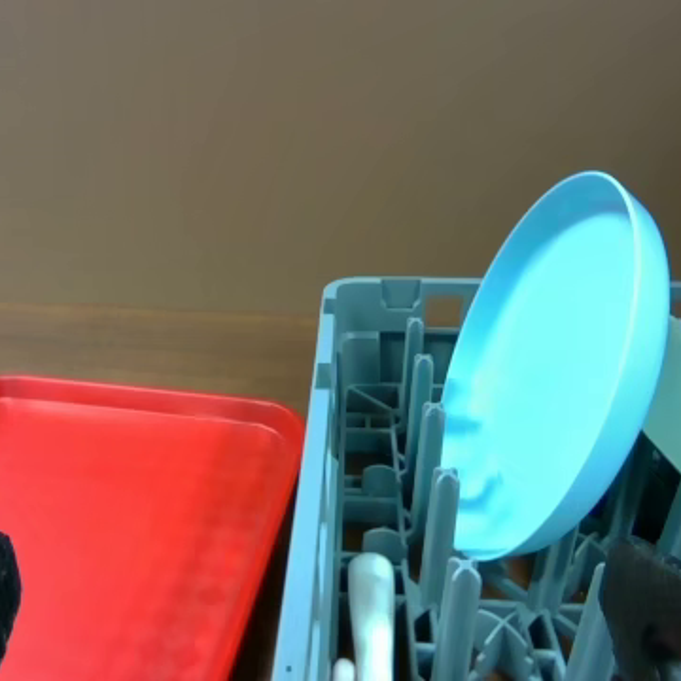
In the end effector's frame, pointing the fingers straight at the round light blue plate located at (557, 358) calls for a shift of 12.4 cm to the right and 6.7 cm down.
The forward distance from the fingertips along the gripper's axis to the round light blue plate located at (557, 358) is 20.7 cm.
